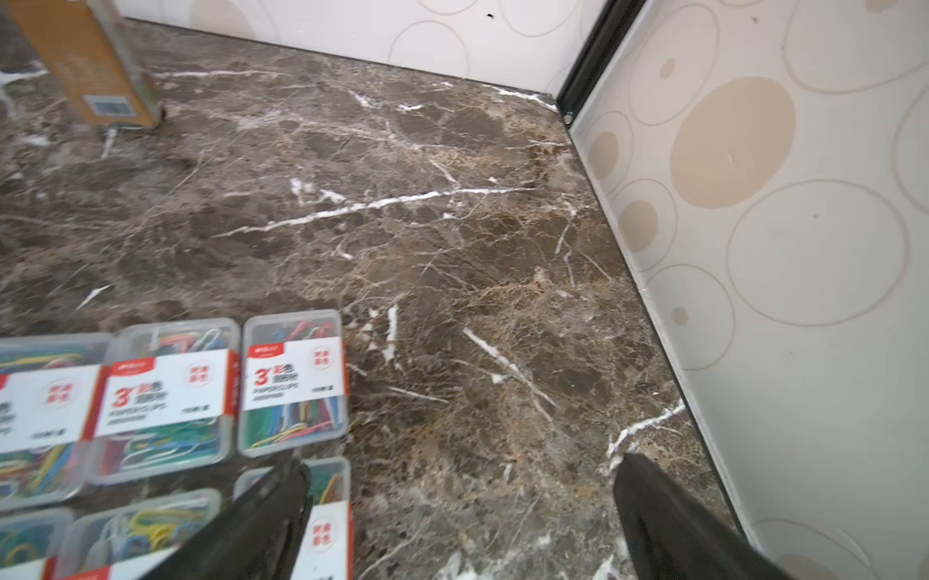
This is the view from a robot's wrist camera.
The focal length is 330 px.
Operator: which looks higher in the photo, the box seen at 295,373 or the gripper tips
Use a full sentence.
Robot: In the photo, the box seen at 295,373 appears higher than the gripper tips.
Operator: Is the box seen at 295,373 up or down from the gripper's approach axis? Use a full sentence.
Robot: For pointing at the box seen at 295,373, the required vertical shift in gripper coordinates is down.
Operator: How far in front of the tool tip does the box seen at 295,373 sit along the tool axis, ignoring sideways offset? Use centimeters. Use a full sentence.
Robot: Along where the gripper points, the separation between its tips and the box seen at 295,373 is 7.6 cm.
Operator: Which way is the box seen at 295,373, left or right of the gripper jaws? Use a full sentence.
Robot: To reach the box seen at 295,373, the hand has to go left.
